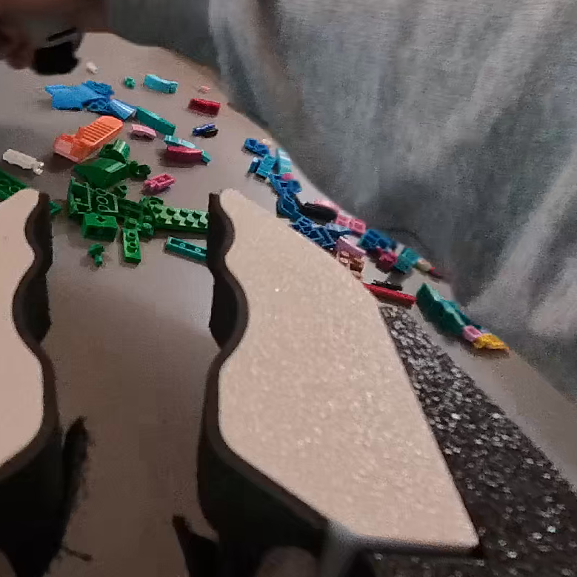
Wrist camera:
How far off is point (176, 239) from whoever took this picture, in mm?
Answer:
Depth: 294 millimetres.
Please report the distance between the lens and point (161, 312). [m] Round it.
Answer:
0.25 metres.
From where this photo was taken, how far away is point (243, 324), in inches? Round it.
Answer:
It's 4 inches away.
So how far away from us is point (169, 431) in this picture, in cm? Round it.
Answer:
It's roughly 21 centimetres from the lens.
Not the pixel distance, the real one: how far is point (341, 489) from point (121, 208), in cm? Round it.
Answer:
About 25 centimetres apart.
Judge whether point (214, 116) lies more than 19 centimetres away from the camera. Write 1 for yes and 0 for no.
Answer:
1
